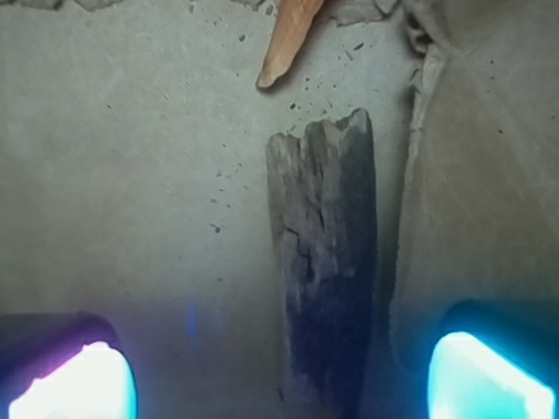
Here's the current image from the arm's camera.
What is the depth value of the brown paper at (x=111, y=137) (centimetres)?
9.3

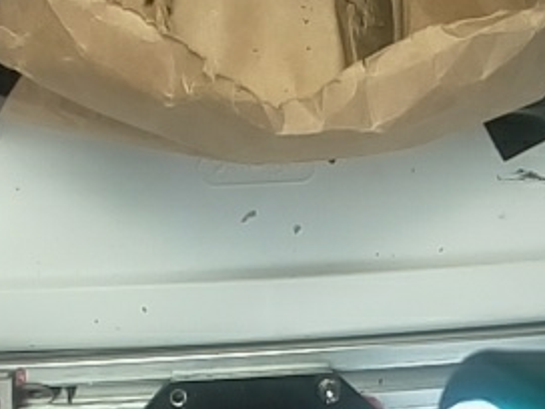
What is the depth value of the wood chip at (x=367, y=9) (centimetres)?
28.0

